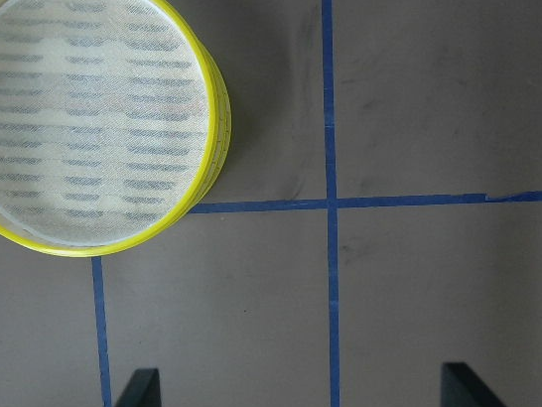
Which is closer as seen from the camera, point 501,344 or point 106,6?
point 106,6

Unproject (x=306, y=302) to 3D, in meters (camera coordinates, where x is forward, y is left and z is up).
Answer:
(0.473, -0.036, -0.102)

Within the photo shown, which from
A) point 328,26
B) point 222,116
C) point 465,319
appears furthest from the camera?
point 465,319

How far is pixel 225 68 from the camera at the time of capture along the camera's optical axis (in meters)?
0.45

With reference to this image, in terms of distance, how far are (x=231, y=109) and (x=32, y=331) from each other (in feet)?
1.02

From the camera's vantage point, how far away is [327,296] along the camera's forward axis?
472mm

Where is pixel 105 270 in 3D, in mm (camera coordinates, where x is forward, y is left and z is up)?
(471, 170, -69)

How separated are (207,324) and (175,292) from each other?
48 mm

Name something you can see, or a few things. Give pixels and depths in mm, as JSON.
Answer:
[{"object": "trays", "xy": [82, 105], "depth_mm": 367}]

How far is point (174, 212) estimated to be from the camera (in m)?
0.32

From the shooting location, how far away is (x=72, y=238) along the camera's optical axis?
1.174 ft

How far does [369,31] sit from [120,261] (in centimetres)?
33.8

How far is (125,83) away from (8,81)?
0.09m

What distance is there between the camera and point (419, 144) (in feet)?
1.49

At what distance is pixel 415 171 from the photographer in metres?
0.46

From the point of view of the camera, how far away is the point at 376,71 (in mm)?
446

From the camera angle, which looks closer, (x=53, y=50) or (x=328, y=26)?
(x=53, y=50)

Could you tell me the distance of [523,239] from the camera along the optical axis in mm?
464
